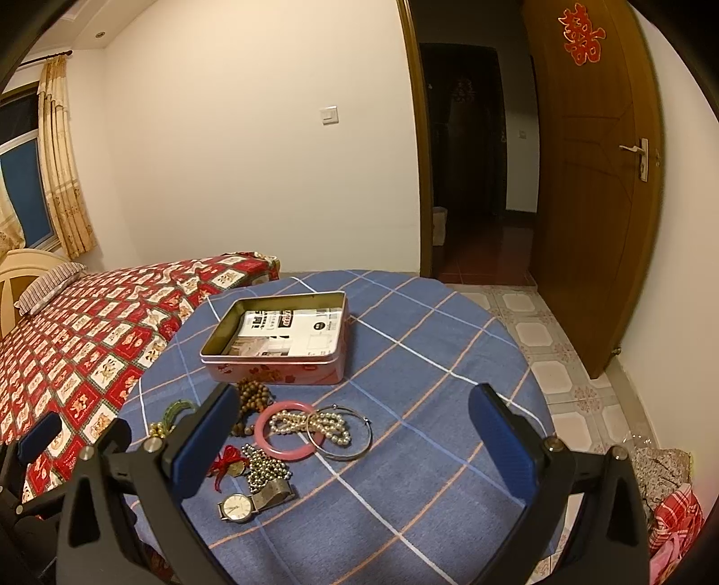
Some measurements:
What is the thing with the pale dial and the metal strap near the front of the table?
Watch

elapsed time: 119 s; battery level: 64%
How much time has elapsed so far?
The elapsed time is 119 s.

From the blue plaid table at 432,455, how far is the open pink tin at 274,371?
Approx. 0.211 m

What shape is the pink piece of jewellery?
It is a round ring.

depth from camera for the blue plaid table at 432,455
Approx. 0.232 m

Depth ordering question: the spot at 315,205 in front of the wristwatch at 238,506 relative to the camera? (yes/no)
No

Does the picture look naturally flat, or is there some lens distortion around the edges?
Wide-angle lens distortion

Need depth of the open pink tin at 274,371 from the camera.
Approx. 0.333 m

